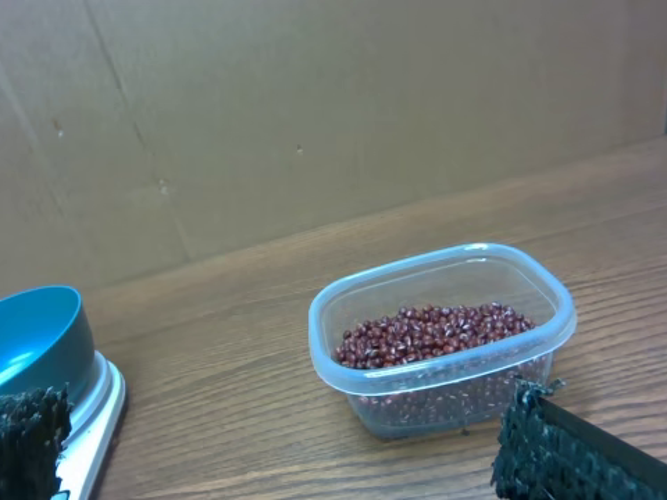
I need the actual distance from the spot at pixel (63, 153) to the spot at pixel (357, 347), not the on-screen one.
Answer: My estimate is 0.476 meters.
Looking at this photo, what's the depth of the spot at pixel (63, 153)?
Answer: Its depth is about 0.553 meters.
what depth is the spot at pixel (117, 88) at
Answer: The camera is 0.530 meters from the spot at pixel (117, 88).
what depth is the spot at pixel (442, 72) at
Answer: That's 0.569 meters.
